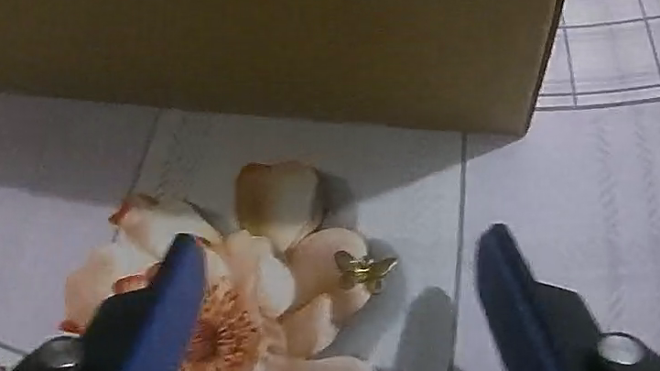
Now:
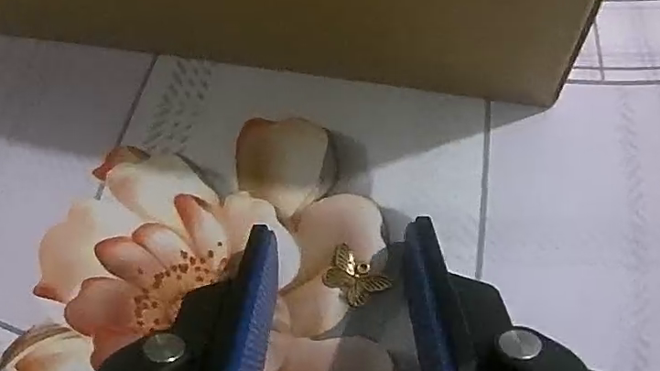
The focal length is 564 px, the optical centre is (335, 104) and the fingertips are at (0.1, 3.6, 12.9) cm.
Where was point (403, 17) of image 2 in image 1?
[377, 64]
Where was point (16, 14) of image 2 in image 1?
[30, 75]
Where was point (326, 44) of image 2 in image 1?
[311, 92]
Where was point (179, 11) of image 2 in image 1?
[179, 69]
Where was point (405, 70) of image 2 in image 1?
[385, 110]
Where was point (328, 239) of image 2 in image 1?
[318, 269]
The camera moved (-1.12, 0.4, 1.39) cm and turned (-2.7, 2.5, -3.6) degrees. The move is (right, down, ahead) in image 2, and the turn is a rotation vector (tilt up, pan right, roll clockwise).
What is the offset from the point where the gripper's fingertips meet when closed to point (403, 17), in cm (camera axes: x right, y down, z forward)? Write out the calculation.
In image 1: (377, 64)
Lens distortion: small
With the camera's turn undone = (377, 64) rotated by (2.7, -2.5, 3.6) degrees = (356, 39)
Disparity in x = 356 - 403 = -47 px
Pixels from centre = 356 - 335 = 21 px
Depth = (focal length * move right - pixels from centre * move ahead) / disparity = (564 * (-1.12) - 21 * 1.39) / (-47) = (-631.68 - 29.19) / (-47) = -660.87 / (-47) = 14.1 cm
Right of the camera = (x - centre x) * depth / focal length = (403 - 335) * 14.1 / 564 = 1.7 cm
Down from the camera = (y - centre y) * depth / focal length = (17 - 104) * 14.1 / 564 = -2.2 cm
Offset = (right, down, depth) - fingertips = (1.7, -2.2, 14.1) - (0.1, 3.6, 12.9) = (1.6, -5.8, 1.2) cm
Between the fingers? no
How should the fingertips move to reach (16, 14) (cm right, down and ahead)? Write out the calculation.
In image 1: (30, 75)
Lens distortion: too large to triangulate
Estimated depth: about 16.4 cm
Right of the camera: about -10.6 cm
Down from the camera: about -3.0 cm
Offset = (right, down, depth) - fingertips = (-10.6, -3.0, 16.4) - (0.1, 3.6, 12.9) = (-10.7, -6.6, 3.5) cm
Between the fingers? no
